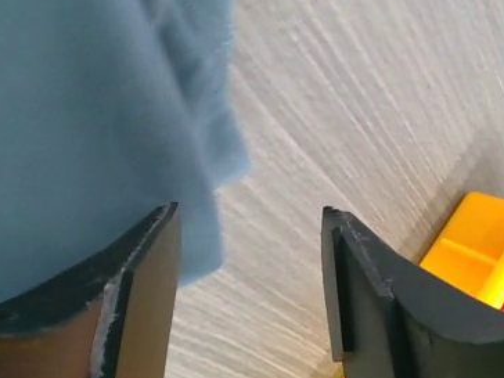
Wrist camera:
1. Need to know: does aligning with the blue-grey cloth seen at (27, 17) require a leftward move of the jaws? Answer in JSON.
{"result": true}
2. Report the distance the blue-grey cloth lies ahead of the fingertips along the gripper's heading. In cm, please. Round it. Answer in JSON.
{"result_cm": 4}
